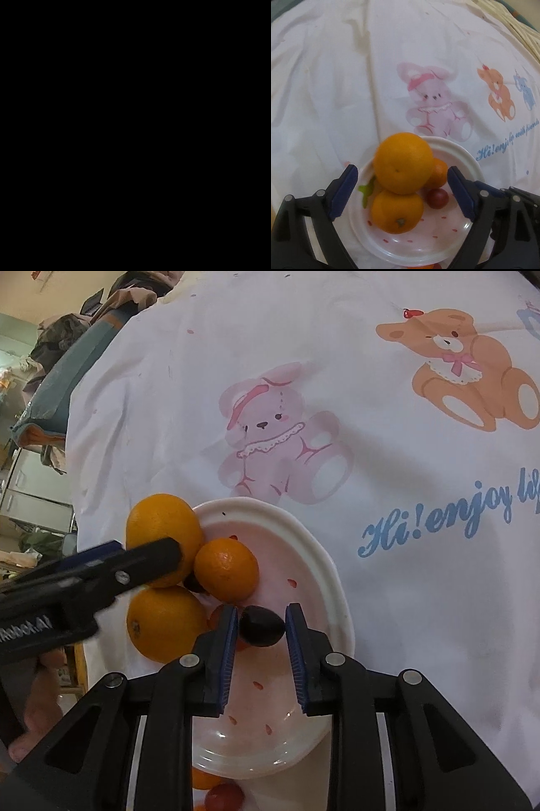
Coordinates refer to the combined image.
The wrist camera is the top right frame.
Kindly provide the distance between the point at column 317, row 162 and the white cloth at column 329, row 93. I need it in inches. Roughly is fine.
Just about 4 in.
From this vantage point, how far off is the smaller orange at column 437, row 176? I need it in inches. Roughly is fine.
Close to 6 in.
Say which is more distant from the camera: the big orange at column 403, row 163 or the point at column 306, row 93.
The point at column 306, row 93 is the more distant one.
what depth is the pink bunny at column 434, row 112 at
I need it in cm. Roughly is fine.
It's 19 cm away.
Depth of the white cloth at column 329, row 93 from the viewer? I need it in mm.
Depth: 161 mm.
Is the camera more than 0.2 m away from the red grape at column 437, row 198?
No
